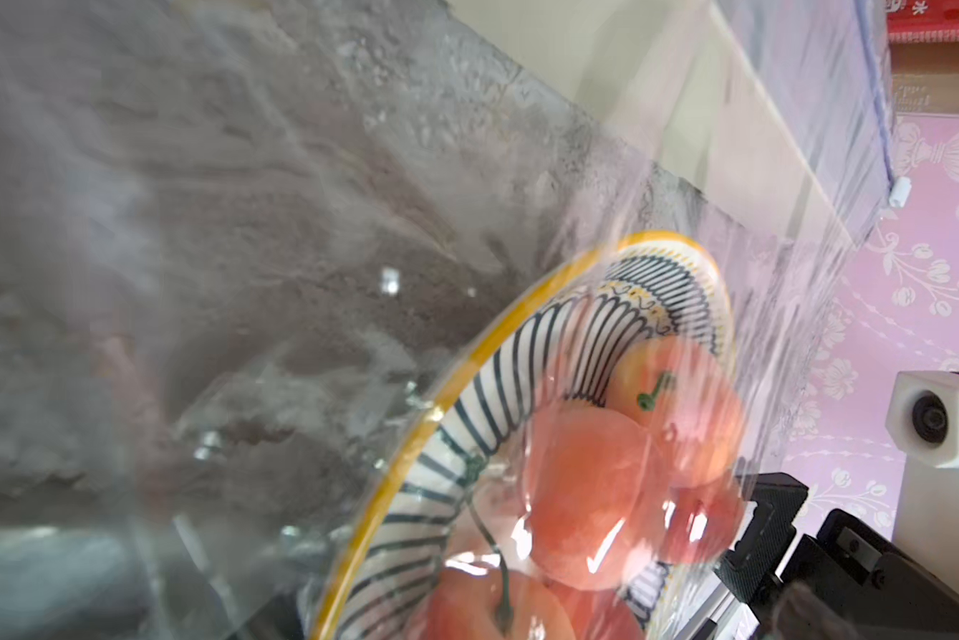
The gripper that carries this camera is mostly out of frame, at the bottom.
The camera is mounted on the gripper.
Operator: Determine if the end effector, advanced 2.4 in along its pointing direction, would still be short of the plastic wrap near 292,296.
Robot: Nope
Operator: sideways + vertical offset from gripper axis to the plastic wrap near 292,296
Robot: Left by 50 mm, up by 52 mm
